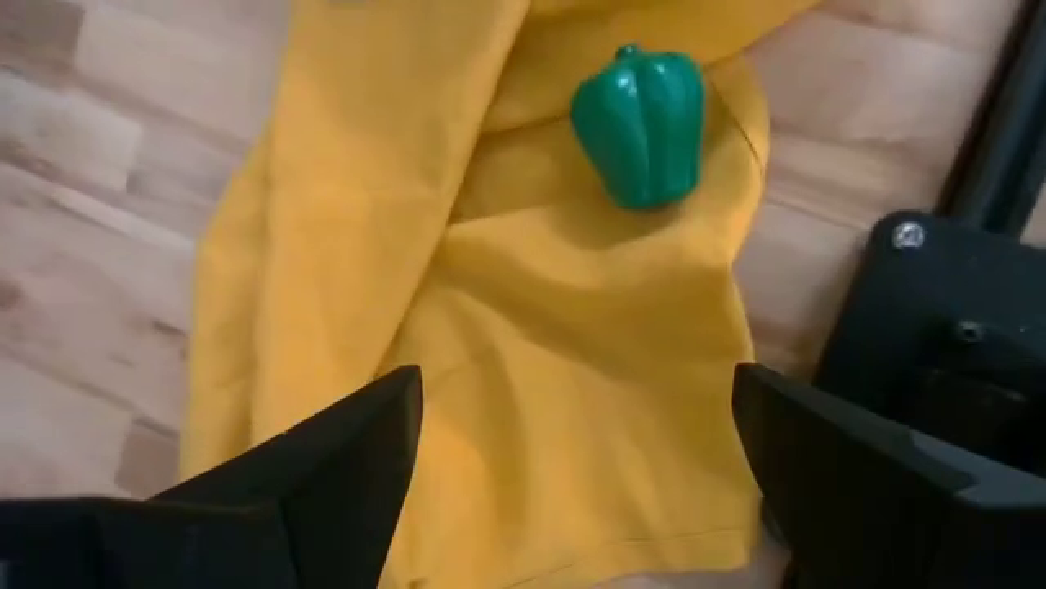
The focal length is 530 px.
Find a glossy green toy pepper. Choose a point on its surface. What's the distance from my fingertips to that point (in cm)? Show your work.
Where the fingertips would meet: at (585, 386), depth: about 10.9 cm
Glossy green toy pepper: at (643, 126), depth: about 18.3 cm
Ahead = object depth - fingertip depth = 18.3 - 10.9 = 7.4 cm
Right of the fingertips: about 2.7 cm
Down from the fingertips: about -7.7 cm
Straight-line distance = sqrt(ahead^2 + right^2 + down^2) = sqrt(7.4^2 + 2.7^2 + (-7.7)^2) = 11.0 cm
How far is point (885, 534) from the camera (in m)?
0.07
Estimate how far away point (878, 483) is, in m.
0.07
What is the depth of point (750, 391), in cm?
9.9
